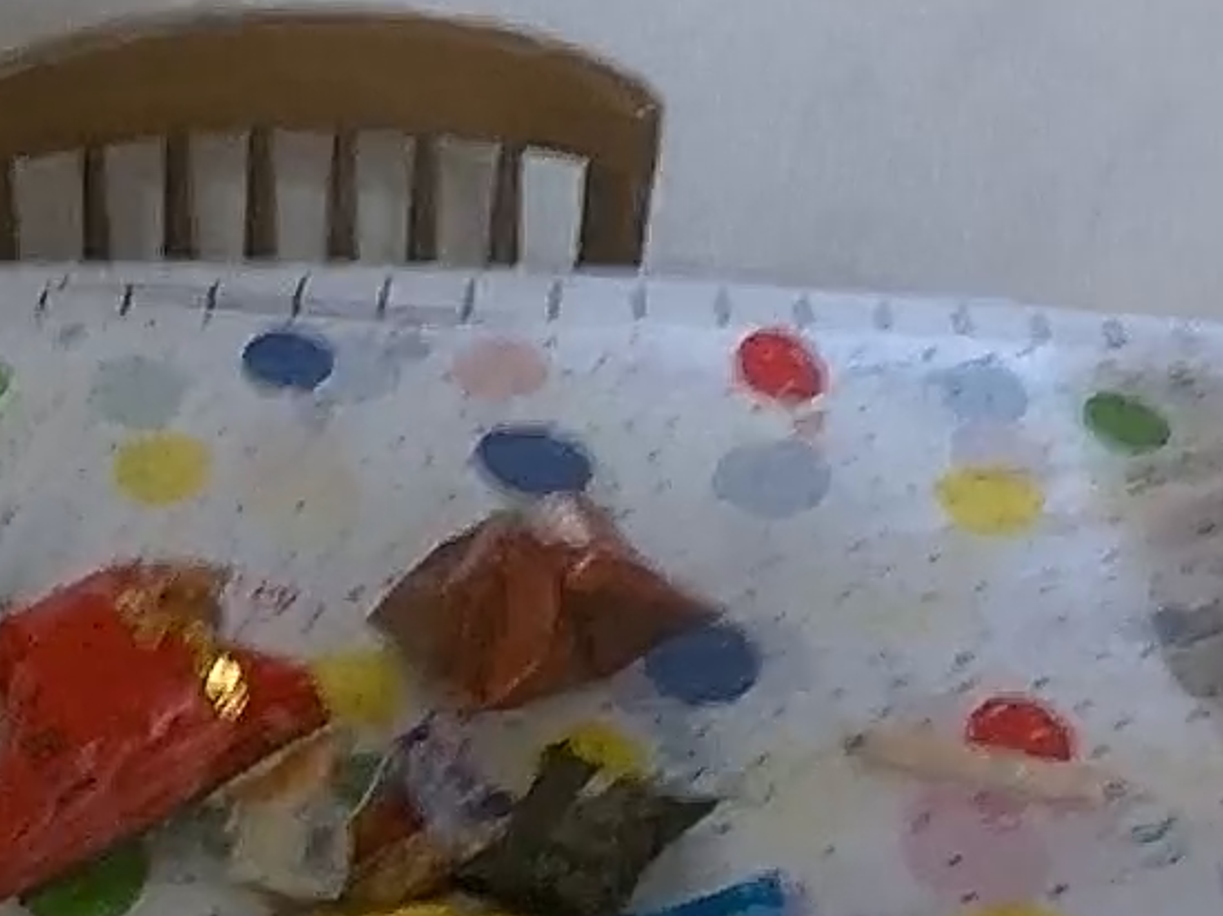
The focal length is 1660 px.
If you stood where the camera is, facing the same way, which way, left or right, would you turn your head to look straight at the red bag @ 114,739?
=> Left.
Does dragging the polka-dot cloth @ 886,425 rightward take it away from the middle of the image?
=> Yes.
